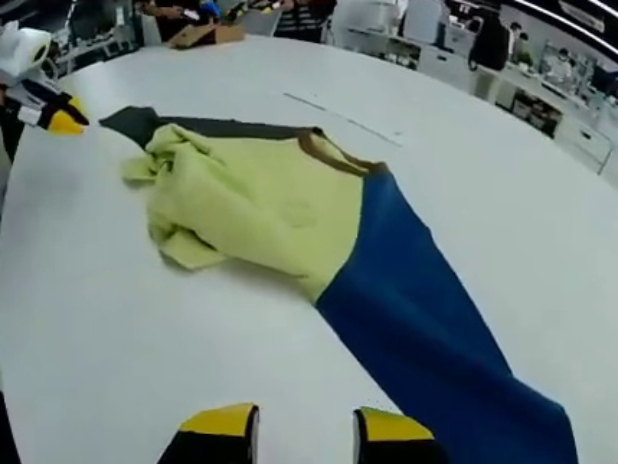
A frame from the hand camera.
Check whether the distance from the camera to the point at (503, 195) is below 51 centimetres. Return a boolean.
true
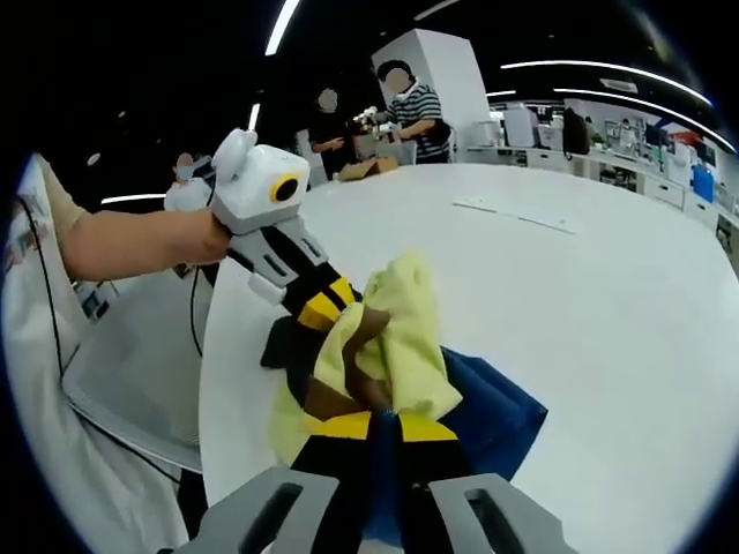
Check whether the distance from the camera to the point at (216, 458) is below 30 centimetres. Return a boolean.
true
